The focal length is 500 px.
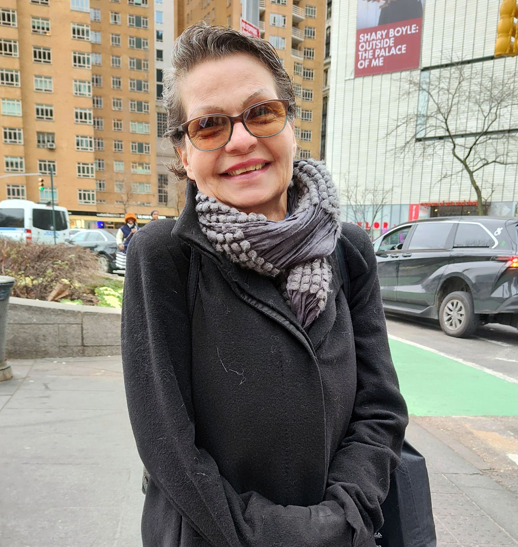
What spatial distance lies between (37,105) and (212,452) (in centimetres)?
6365

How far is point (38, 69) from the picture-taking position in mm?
56317

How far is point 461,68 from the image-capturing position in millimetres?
29404

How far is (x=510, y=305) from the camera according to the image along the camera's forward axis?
306 inches

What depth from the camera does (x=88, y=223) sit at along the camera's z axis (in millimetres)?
60043

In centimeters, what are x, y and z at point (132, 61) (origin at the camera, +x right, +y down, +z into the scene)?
(-1763, -2950, 7078)

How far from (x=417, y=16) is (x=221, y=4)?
36705mm

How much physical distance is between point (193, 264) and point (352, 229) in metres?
0.57

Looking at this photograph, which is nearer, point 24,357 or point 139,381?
point 139,381

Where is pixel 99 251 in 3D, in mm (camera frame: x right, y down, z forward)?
(-5341, -744, 16967)

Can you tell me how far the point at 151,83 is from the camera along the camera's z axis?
235 ft

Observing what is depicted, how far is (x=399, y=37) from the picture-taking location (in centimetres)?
4158

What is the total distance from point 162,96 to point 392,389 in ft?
3.38

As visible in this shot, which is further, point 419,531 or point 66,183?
point 66,183

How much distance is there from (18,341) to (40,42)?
60351 millimetres

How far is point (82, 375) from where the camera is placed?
5.52 meters

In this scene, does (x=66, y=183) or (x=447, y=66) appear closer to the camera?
(x=447, y=66)

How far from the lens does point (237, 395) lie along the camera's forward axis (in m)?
1.13

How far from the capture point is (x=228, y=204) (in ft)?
4.26

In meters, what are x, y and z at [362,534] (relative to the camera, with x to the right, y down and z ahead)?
(0.23, 0.58, 1.12)

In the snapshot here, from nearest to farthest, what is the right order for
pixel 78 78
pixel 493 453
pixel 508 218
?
1. pixel 493 453
2. pixel 508 218
3. pixel 78 78

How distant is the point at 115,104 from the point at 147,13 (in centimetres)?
1400

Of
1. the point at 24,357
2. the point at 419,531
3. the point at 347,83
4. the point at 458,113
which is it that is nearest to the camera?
the point at 419,531
